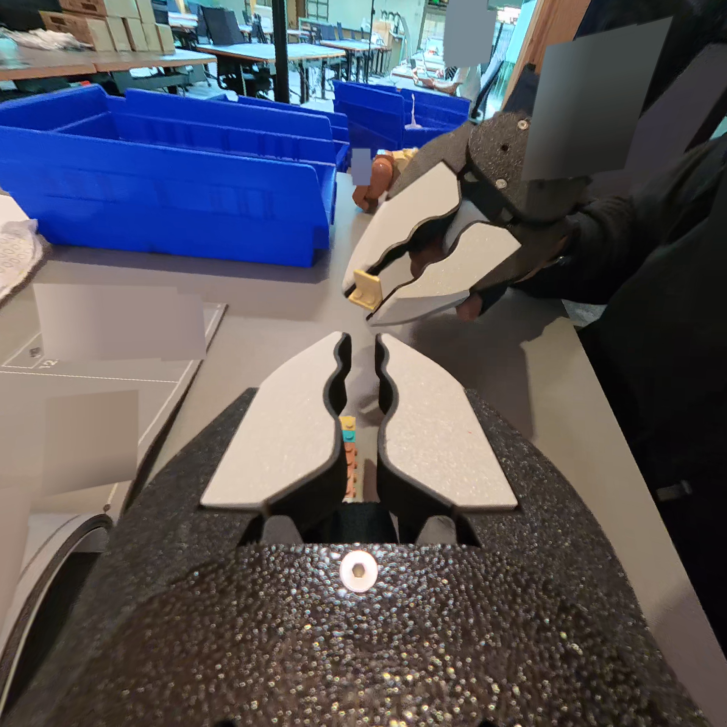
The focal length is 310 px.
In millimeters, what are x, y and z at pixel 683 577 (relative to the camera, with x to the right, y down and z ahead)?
(176, 118, 168)

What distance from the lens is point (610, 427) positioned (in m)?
0.233

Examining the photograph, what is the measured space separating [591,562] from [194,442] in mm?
86

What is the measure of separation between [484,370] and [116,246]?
38.2 centimetres

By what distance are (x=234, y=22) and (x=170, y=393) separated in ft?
17.138

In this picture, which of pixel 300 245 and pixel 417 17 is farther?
pixel 417 17

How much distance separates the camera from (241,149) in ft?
1.350

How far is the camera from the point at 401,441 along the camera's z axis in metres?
0.076

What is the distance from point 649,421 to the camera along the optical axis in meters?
0.221

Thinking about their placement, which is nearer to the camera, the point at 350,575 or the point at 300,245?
the point at 350,575

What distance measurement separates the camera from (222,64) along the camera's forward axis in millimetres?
3253

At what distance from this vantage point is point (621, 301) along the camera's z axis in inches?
10.71

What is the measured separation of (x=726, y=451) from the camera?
0.569 feet

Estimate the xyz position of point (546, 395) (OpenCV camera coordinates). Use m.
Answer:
(0.149, 0.026, 0.248)

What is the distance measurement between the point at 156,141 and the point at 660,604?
64.3 cm

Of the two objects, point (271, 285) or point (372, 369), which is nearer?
point (372, 369)

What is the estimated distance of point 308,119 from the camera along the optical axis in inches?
15.46

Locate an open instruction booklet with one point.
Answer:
(98, 393)
